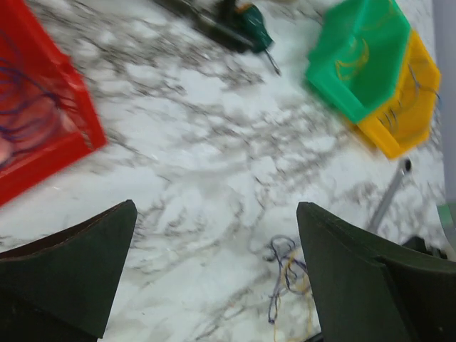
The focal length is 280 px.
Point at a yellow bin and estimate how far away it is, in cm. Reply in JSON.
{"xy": [397, 126], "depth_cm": 50.9}
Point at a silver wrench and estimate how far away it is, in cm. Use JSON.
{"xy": [404, 169], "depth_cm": 56.1}
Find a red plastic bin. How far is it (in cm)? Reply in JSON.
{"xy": [46, 64], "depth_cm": 19.9}
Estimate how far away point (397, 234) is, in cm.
55.5
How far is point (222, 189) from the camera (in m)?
0.34
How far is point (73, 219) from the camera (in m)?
0.26
